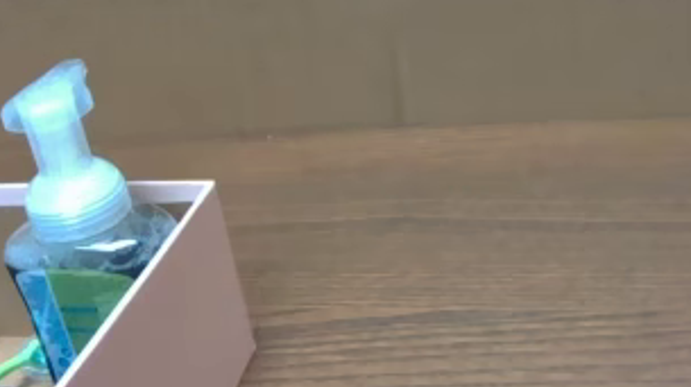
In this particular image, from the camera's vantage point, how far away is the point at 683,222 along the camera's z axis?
45.7 centimetres

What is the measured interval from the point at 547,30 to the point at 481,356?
0.999 ft

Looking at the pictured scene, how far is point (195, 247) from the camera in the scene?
1.096 ft

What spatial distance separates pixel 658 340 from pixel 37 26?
22.30 inches

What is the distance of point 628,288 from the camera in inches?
16.09

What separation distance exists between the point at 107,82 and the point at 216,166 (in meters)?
0.140

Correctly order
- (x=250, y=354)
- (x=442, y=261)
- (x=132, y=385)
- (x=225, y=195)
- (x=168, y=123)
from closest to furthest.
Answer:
1. (x=132, y=385)
2. (x=250, y=354)
3. (x=442, y=261)
4. (x=225, y=195)
5. (x=168, y=123)

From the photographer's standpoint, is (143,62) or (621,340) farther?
(143,62)

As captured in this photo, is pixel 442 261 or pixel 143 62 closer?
pixel 442 261

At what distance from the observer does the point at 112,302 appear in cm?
32.3

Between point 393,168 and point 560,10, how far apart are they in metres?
0.180

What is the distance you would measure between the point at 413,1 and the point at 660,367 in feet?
1.137

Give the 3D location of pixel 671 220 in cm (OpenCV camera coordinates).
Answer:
(20.7, 1.7, 46.1)

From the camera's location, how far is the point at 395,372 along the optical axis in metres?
0.376

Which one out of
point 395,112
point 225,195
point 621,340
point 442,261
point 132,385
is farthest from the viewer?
point 395,112

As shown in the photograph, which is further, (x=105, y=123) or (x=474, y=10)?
(x=105, y=123)

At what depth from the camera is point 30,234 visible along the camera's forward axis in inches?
13.01

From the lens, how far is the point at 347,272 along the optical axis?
460 millimetres

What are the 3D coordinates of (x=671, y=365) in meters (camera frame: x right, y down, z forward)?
(0.157, 0.083, 0.353)

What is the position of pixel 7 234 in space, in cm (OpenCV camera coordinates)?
(-18.3, 2.2, 40.2)

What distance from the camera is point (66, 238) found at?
1.034 ft

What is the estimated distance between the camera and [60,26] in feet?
2.140

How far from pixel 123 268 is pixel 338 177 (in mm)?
277
